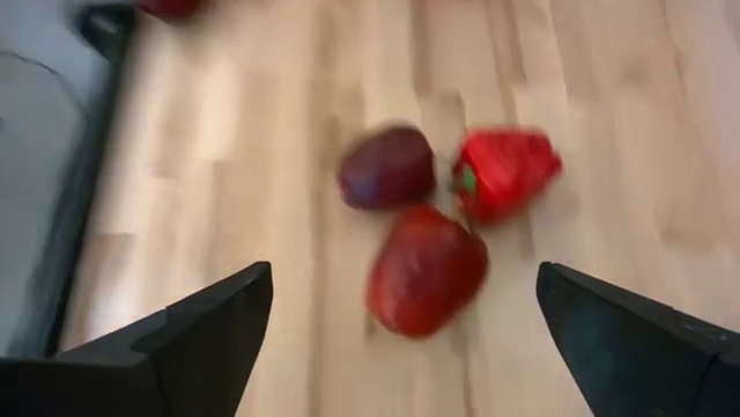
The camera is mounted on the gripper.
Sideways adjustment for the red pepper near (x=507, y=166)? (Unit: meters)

right 0.078 m

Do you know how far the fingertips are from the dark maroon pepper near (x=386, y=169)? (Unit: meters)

0.161 m

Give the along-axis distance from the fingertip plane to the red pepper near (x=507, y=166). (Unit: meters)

0.146 m

